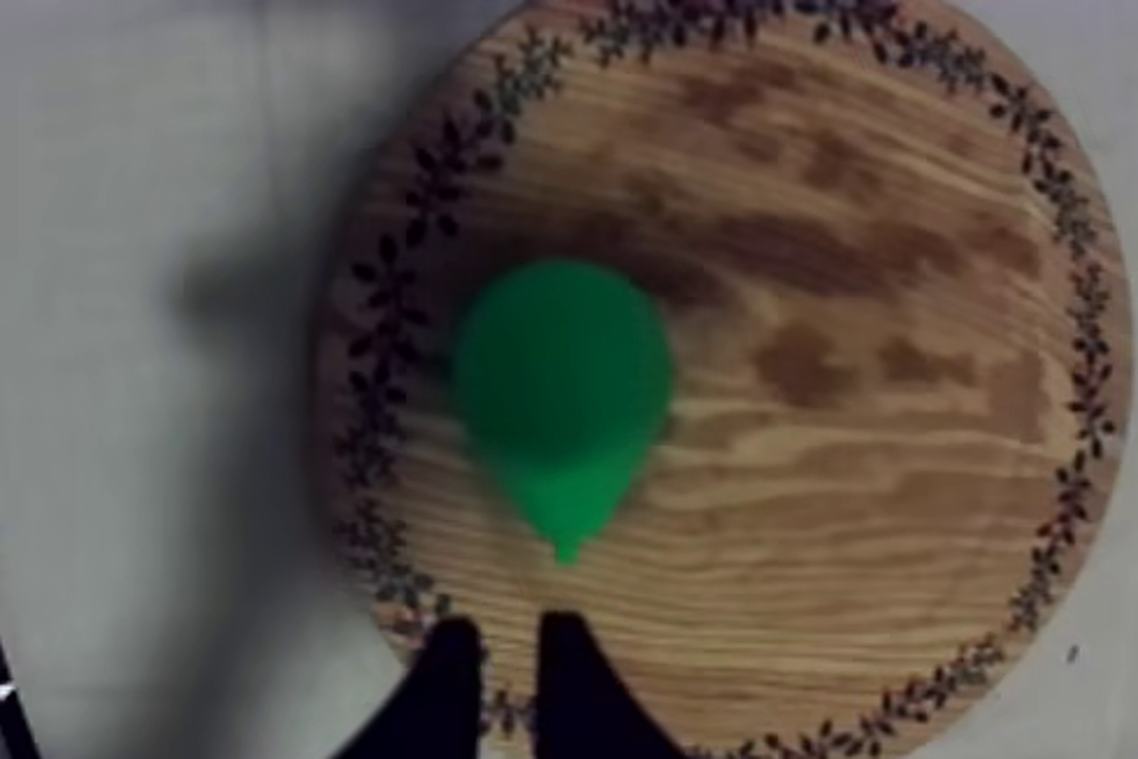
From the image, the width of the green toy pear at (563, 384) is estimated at 63mm.
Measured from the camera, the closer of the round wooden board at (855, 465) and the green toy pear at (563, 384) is the green toy pear.
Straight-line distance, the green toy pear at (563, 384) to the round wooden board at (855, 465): 128mm.
